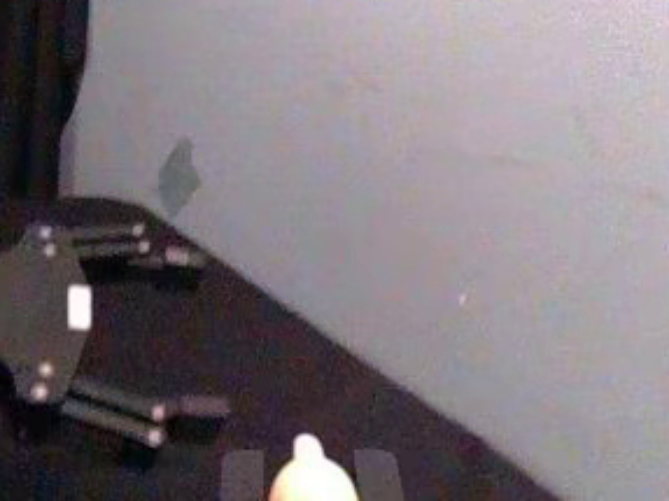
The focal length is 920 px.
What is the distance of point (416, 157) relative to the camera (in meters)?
0.589

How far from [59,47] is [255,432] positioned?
1.746ft

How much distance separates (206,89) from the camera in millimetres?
756

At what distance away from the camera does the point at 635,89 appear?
0.470 metres

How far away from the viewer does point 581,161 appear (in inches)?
19.62

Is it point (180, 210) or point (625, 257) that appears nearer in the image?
point (625, 257)

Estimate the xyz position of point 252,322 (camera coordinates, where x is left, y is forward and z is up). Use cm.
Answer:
(5.9, 66.1, -5.1)

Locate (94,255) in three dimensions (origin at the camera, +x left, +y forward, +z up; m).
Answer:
(0.097, 0.364, -0.002)

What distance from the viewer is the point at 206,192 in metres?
0.773

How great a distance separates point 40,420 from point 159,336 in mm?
309

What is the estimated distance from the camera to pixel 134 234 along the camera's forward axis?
0.382 m

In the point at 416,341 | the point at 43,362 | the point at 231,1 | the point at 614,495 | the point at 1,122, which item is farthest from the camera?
the point at 1,122

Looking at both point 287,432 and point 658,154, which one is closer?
point 658,154

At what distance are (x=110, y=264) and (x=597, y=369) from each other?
0.275 meters

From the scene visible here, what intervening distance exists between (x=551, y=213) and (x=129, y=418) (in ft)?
0.944

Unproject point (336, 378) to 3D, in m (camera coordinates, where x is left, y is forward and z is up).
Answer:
(-0.001, 0.602, -0.082)

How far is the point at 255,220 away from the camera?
0.725 m

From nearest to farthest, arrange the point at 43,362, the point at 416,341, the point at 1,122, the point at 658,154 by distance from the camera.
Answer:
the point at 43,362
the point at 658,154
the point at 416,341
the point at 1,122

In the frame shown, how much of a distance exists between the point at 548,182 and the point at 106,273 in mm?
261

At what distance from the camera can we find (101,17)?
0.880m

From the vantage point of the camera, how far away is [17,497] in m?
0.433

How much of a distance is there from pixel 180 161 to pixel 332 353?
25.7 centimetres

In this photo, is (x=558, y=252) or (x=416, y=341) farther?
(x=416, y=341)
